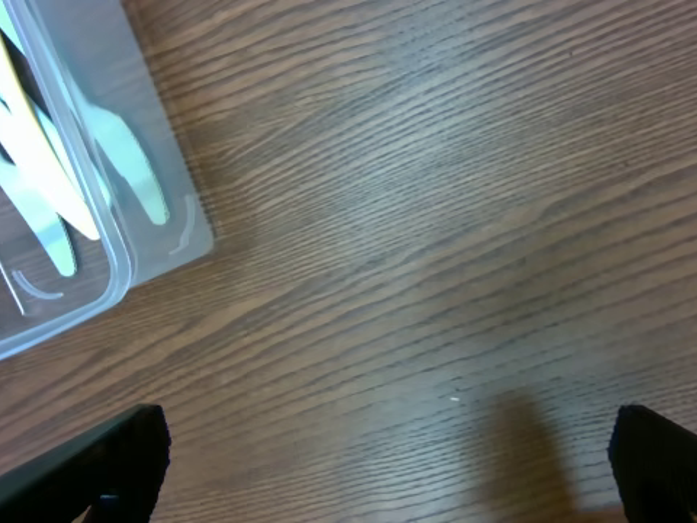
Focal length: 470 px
Of the two, pixel [249, 449] and pixel [567, 138], the one nearest the camera is pixel [567, 138].
The z-distance from the camera to pixel [501, 359] is 27.0 cm.
Measured from the camera, pixel [508, 71] is 24.3 cm away.
Relative to the camera, pixel [694, 214] sits at a depth of 23.2 cm.
